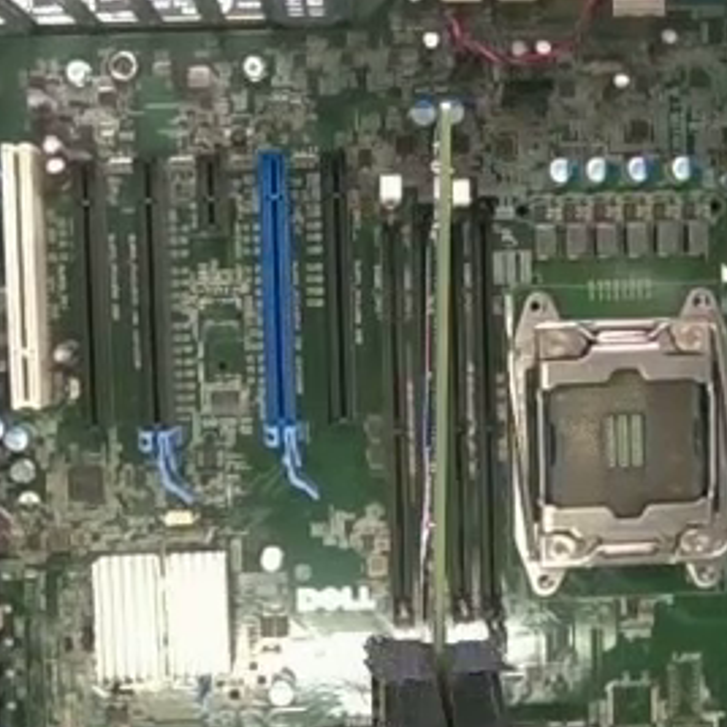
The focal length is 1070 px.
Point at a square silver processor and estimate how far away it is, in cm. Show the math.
Location: (630, 476)
Opposite edges: (621, 322), (633, 563)
Apparent span = sqrt((633 - 621)^2 + (563 - 322)^2) = 241 px
Actual span ≈ 8.2 cm
Distance = focal length * actual span / apparent span = 1070 * 8.2 / 241 = 36.4 cm
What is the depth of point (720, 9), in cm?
36.3
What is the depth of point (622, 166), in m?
0.362
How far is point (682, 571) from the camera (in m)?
0.368
